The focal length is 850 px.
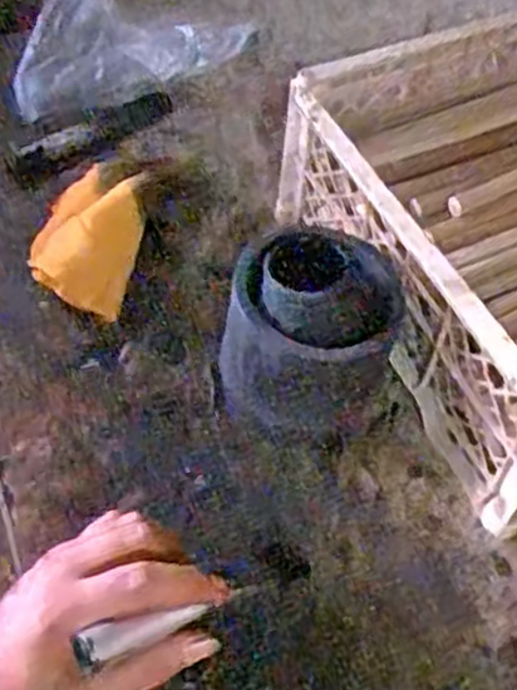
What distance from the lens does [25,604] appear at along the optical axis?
1.379 feet

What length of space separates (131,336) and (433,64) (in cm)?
29.5

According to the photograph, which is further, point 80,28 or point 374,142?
point 80,28

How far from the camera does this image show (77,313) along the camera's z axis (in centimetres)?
59.5

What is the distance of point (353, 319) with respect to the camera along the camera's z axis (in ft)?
1.777

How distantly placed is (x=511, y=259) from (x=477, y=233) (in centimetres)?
2.8

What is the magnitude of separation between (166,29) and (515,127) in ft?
1.012

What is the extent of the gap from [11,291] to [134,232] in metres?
0.095

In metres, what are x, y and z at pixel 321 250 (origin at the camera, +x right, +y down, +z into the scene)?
(0.038, -0.057, 0.507)

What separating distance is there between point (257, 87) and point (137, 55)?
0.382ft

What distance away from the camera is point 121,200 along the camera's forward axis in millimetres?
614

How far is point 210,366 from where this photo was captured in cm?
59.2

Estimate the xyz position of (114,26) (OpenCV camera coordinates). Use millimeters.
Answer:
(-124, -273, 714)

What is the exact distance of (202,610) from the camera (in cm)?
43.5

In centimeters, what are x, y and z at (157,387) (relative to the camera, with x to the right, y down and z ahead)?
(-6.9, 2.8, 58.8)

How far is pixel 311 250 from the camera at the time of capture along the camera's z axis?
50.6cm

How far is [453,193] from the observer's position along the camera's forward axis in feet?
1.944

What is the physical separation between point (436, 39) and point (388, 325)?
0.223m

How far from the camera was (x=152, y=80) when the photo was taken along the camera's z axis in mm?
727

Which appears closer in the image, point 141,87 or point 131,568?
point 131,568

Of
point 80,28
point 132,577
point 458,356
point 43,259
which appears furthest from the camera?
point 80,28

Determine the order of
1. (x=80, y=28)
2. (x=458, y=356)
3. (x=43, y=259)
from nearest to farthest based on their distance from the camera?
(x=458, y=356) → (x=43, y=259) → (x=80, y=28)

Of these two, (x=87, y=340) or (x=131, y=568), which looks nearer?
(x=131, y=568)
